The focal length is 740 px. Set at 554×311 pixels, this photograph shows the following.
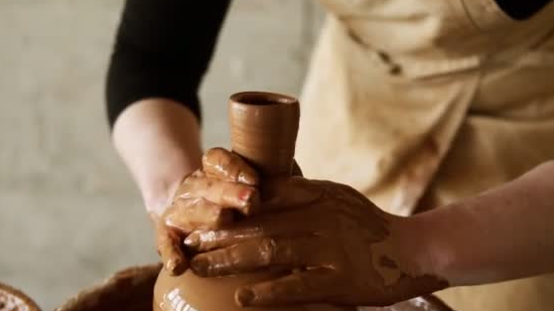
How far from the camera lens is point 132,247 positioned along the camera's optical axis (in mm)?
2377

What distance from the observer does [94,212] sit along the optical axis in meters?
2.37

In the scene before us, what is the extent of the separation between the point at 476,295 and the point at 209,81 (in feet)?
4.12

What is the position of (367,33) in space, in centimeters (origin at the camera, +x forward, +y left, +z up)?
(126, -15, 21)

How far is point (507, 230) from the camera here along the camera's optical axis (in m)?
0.84

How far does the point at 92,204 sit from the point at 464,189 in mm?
1470

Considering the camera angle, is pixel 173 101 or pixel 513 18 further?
pixel 173 101

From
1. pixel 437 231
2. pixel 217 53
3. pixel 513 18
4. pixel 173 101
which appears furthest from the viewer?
pixel 217 53

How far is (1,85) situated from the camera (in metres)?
2.28

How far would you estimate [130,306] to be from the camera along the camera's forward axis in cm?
97

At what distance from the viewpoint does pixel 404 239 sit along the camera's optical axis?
0.80 m

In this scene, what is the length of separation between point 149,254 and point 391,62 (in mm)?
1350

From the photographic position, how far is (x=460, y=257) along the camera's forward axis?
0.83 meters

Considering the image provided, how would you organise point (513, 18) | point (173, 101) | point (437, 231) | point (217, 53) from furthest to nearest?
point (217, 53) → point (173, 101) → point (513, 18) → point (437, 231)

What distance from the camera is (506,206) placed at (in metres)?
0.85

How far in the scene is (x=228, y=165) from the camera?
2.39ft

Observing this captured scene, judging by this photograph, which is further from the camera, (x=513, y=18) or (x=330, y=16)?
(x=330, y=16)

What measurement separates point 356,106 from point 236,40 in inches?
36.1

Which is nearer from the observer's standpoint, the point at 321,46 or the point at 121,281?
the point at 121,281

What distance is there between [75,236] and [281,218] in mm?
1801

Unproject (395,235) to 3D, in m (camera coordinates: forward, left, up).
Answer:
(0.79, -0.13, -0.09)

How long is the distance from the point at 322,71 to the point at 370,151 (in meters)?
0.21

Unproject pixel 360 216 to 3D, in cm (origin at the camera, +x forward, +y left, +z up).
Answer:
(76, -9, -6)
